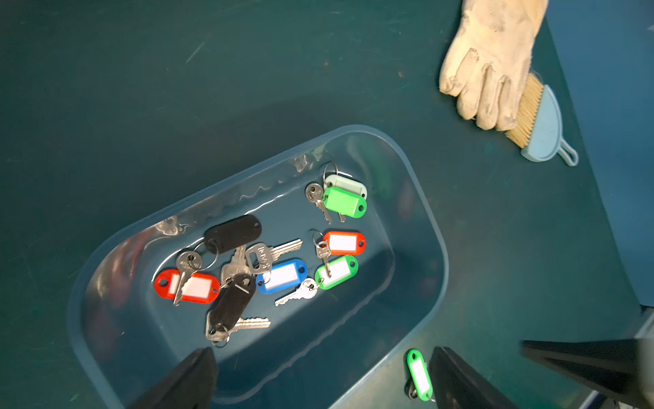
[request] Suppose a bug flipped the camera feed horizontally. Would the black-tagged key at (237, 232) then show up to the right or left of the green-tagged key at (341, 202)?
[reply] right
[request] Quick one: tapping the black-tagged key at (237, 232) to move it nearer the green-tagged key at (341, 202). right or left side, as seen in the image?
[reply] left
